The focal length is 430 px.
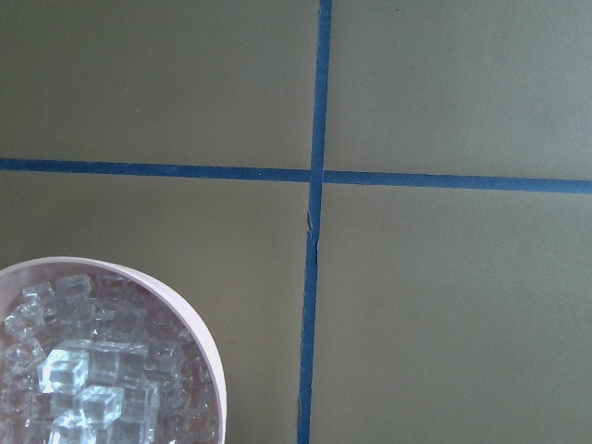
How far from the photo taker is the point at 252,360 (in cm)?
35.4

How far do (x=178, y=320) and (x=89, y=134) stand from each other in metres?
0.18

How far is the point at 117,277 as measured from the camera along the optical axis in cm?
31.6

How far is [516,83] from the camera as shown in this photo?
33.5cm

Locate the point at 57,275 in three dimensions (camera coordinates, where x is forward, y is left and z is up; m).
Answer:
(0.304, 0.170, -0.039)

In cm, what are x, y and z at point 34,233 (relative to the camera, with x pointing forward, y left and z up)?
(36.7, 22.6, -1.1)

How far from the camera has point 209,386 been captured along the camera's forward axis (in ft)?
1.04

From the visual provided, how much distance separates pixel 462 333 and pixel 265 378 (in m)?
0.17

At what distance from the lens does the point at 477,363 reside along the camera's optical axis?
1.119 feet

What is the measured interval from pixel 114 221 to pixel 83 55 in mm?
144

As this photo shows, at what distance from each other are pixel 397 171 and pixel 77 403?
29.6 cm

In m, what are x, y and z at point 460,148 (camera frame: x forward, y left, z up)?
(0.340, -0.129, 0.057)

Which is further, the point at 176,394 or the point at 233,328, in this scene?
the point at 233,328

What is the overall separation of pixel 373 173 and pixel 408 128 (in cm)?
4.5

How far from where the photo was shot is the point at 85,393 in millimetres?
305

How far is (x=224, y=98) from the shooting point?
353 mm

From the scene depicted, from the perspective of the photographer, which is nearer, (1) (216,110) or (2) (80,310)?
(2) (80,310)

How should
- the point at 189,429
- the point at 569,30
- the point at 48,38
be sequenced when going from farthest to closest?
the point at 48,38, the point at 569,30, the point at 189,429

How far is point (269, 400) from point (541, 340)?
223 mm

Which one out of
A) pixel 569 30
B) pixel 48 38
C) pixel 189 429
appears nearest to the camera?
pixel 189 429

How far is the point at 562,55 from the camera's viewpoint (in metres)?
0.33

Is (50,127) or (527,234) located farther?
(50,127)

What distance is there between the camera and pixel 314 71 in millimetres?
348
